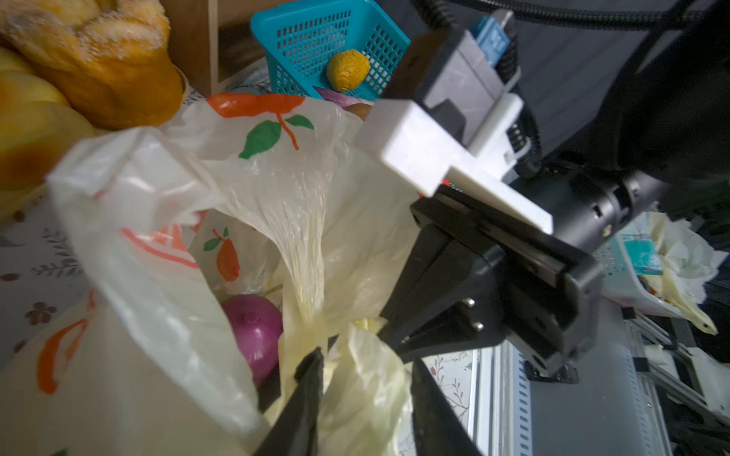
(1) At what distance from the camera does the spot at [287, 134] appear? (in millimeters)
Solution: around 159 millimeters
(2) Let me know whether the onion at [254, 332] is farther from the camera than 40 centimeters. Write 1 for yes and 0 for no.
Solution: 0
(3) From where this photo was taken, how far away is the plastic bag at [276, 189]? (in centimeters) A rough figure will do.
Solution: around 15 centimeters
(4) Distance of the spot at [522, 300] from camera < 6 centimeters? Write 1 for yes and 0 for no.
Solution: 0
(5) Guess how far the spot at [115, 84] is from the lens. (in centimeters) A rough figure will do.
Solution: around 24 centimeters
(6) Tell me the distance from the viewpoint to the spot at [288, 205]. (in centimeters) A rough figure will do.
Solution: around 15 centimeters
